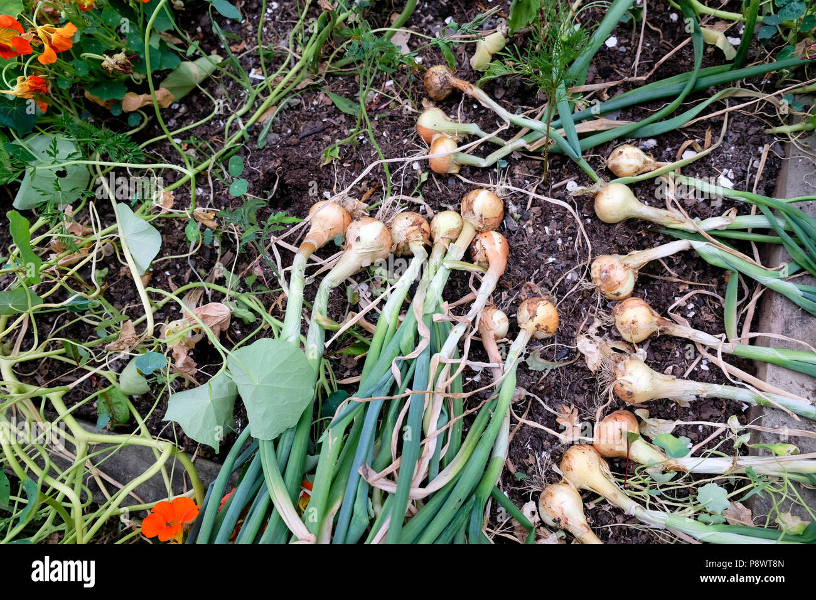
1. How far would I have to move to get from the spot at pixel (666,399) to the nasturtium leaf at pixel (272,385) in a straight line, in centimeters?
Approximately 47.1 cm.
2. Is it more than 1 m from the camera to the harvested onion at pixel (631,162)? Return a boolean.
false
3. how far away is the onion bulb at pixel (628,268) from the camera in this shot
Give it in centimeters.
I'd estimate 72.7 cm.
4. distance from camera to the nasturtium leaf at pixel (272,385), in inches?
That's 24.6 in.
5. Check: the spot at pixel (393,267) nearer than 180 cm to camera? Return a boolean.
true
